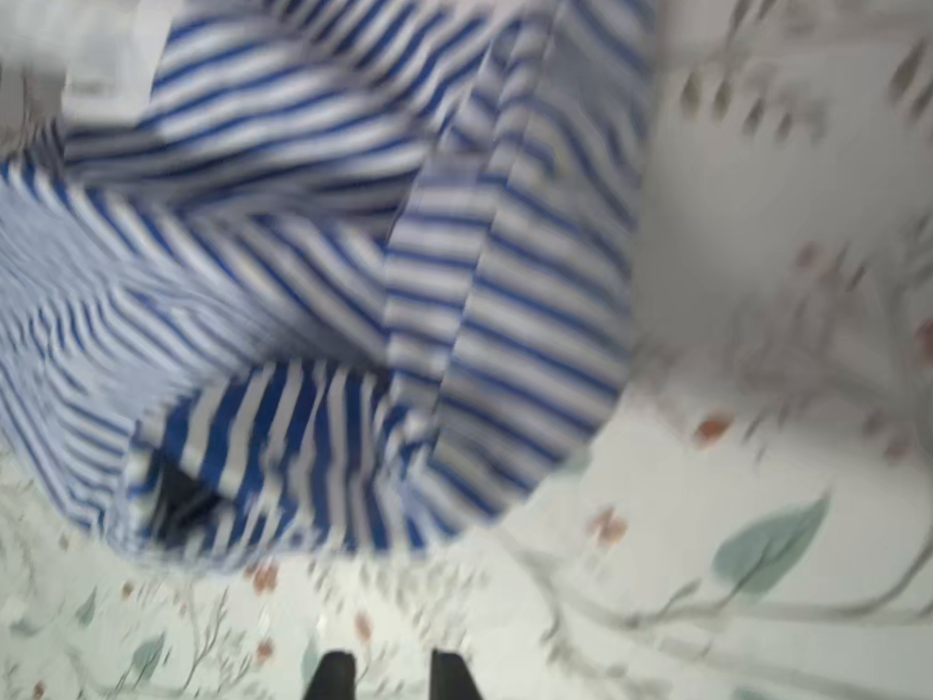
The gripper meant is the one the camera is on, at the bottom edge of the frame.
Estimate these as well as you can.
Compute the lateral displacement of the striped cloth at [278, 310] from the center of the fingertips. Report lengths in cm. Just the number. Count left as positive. +3.5
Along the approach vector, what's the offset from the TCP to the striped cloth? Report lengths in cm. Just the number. 9.0
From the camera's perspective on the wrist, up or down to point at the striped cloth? up
